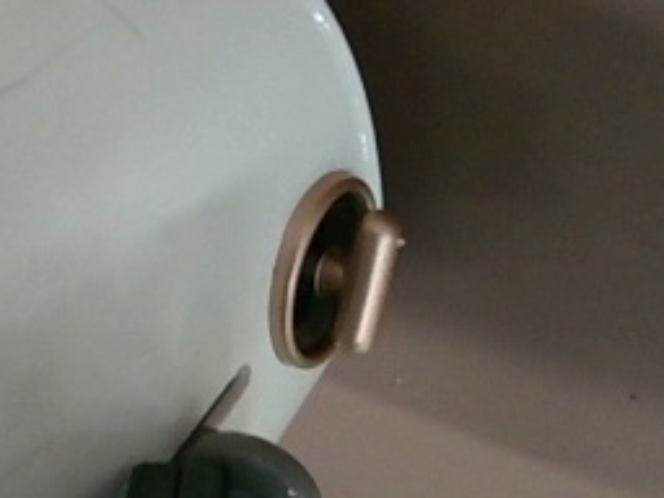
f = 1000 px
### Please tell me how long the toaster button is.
around 38 mm

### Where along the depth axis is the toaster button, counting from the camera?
around 193 mm

